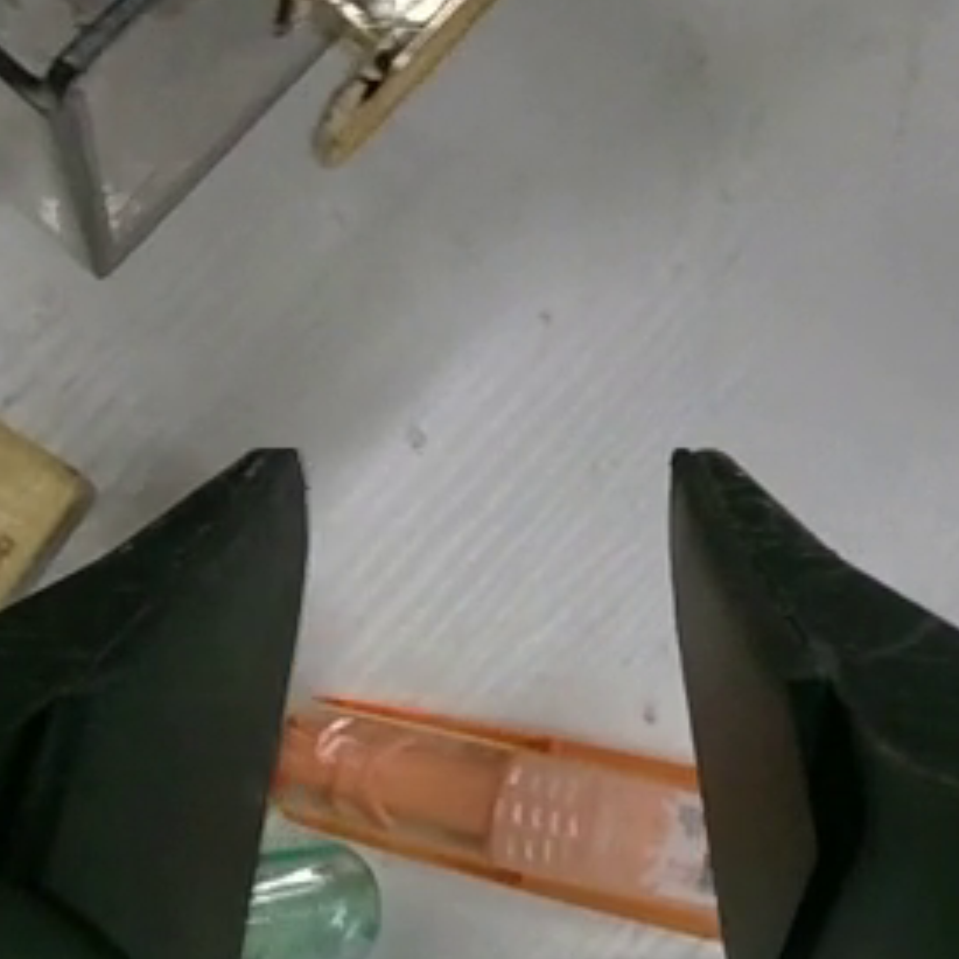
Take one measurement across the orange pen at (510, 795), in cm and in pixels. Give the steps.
Physical size ~ 2.4 cm
Opposite edges: (489, 881), (526, 735)
Size in pixels = sqrt((526 - 489)**2 + (881 - 735)**2) = 151 px
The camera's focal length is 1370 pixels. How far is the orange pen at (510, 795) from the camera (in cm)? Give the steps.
Distance from the camera = focal length * physical size / size in pixels = 1370 * 2.4 / 151 = 21.8 cm
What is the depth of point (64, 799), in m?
0.077
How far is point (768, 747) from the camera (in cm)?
8.7
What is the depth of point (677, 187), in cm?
26.3
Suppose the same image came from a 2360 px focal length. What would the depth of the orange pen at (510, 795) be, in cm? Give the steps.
Distance from the camera = focal length * physical size / size in pixels = 2360 * 2.4 / 151 = 37.5 cm
